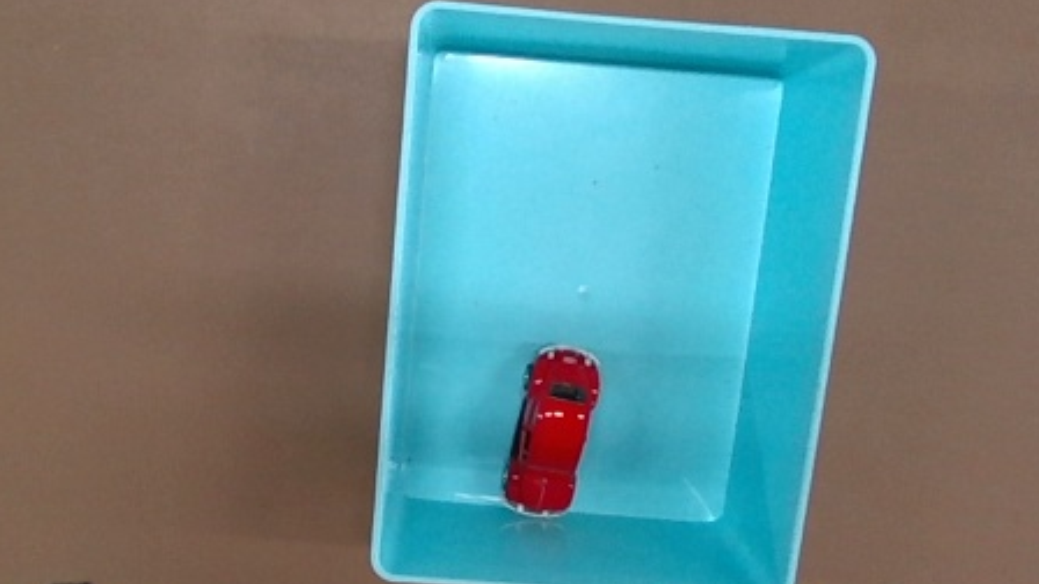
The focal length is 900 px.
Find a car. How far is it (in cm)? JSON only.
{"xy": [564, 376], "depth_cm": 56.5}
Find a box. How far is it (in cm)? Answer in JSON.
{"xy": [625, 191], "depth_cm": 57.5}
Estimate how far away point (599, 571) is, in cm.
53.0
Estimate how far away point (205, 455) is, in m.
0.61
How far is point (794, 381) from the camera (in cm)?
51.8
